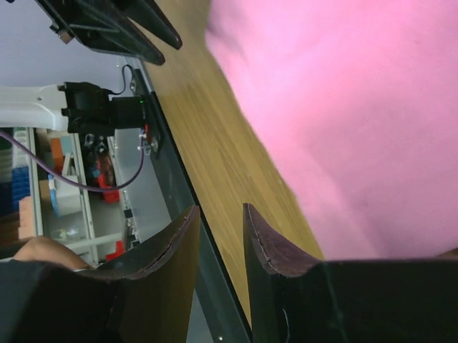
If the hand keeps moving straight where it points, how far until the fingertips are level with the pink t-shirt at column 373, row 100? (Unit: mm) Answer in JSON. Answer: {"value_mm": 44}
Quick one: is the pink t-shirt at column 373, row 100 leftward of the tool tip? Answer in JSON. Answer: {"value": false}
